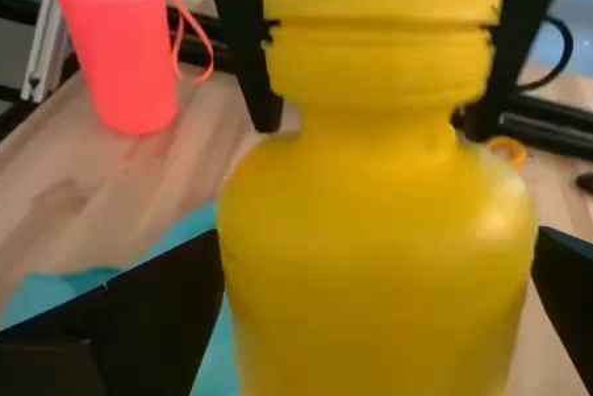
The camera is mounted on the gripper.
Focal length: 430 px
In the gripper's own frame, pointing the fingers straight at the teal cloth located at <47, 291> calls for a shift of 19.5 centimetres left and 10.1 centimetres down.
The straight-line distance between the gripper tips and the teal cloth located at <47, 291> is 25.2 centimetres.
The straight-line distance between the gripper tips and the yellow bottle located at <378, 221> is 3.9 centimetres.
